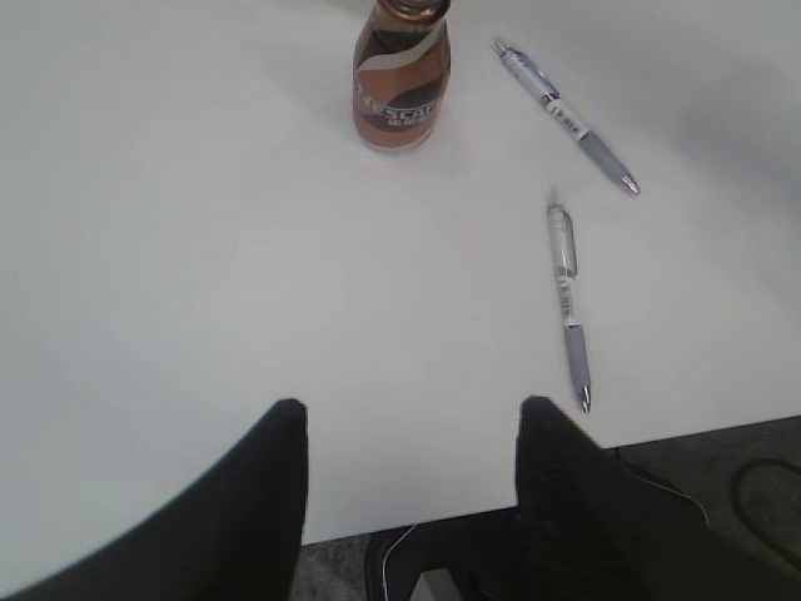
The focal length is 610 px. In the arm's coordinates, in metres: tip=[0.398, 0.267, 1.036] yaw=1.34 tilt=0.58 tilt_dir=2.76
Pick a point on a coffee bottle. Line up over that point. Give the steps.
Coffee bottle: at (402, 61)
Going straight down, the gripper lands at: (362, 418)
Offset right in the image ~ 0.014 m
Offset up in the image ~ 0.186 m
Image right, in the arm's axes = (cos(yaw), sin(yaw)) = (cos(1.34), sin(1.34)) = (0.229, 0.973)
Image up, in the arm's axes = (-sin(yaw), cos(yaw)) = (-0.973, 0.229)
Move = offset right * image right + offset up * image up = 0.014 * (0.229, 0.973) + 0.186 * (-0.973, 0.229) = (-0.178, 0.056) m
Goal = tip + move = (0.398, 0.267) + (-0.178, 0.056) = (0.220, 0.323) m
Distance to move = sqrt((-0.178)**2 + 0.056**2) = 0.187 m
Lined up to begin with (within 0.02 m)? 0.187 >= 0.02, so no
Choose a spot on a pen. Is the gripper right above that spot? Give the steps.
Pen: at (516, 61)
Going straight down, the gripper lands at: (362, 418)
Offset right in the image ~ 0.104 m
Offset up in the image ~ 0.251 m
Image right, in the arm's axes = (cos(yaw), sin(yaw)) = (cos(1.34), sin(1.34)) = (0.229, 0.973)
Image up, in the arm's axes = (-sin(yaw), cos(yaw)) = (-0.973, 0.229)
Move = offset right * image right + offset up * image up = 0.104 * (0.229, 0.973) + 0.251 * (-0.973, 0.229) = (-0.220, 0.159) m
Goal = tip + move = (0.398, 0.267) + (-0.220, 0.159) = (0.178, 0.426) m
Distance to move = sqrt((-0.220)**2 + 0.159**2) = 0.271 m
Lined up (within 0.02 m)? 0.271 >= 0.02, so no
